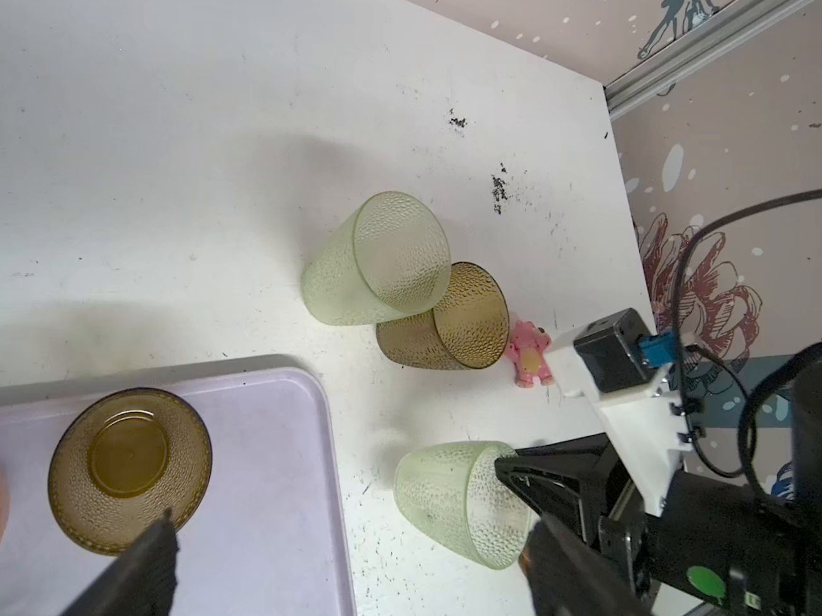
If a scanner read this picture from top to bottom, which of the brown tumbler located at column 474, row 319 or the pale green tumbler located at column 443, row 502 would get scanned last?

the pale green tumbler

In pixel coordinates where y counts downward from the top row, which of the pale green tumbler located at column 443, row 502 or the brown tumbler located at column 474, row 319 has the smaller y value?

the brown tumbler

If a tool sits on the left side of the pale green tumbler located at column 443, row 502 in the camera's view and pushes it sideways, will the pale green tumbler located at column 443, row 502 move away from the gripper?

yes

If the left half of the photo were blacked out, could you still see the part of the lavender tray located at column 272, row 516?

no

